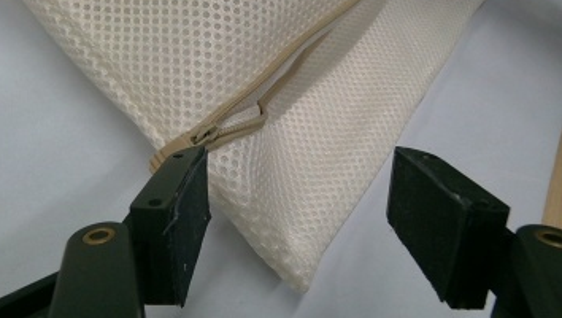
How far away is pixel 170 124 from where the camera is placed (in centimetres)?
12.2

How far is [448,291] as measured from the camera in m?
0.079

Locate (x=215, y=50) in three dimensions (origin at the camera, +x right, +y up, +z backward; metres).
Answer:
(-0.027, 0.044, -0.138)

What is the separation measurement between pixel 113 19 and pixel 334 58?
115 millimetres

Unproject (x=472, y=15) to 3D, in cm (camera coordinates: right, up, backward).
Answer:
(14.5, 10.9, -26.9)

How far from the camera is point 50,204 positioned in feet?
0.415

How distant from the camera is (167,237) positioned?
6.9cm

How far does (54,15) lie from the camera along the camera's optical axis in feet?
0.418

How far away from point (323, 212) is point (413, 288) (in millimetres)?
55

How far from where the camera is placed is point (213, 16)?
5.27 inches

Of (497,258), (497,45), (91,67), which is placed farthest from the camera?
(497,45)

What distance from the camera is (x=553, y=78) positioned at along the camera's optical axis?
0.273 meters

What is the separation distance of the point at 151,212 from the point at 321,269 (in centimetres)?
9.9

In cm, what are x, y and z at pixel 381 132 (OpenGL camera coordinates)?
(5.4, 1.4, -18.7)

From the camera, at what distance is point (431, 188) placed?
85 mm

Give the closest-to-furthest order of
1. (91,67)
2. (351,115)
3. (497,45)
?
(91,67)
(351,115)
(497,45)

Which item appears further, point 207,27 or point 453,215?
point 207,27

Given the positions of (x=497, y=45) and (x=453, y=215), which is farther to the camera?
(x=497, y=45)

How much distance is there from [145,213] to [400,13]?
0.229m

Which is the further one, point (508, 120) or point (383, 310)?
point (508, 120)

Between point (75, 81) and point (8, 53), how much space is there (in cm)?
3.1

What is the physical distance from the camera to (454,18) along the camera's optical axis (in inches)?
10.09

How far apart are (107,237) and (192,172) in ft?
0.087
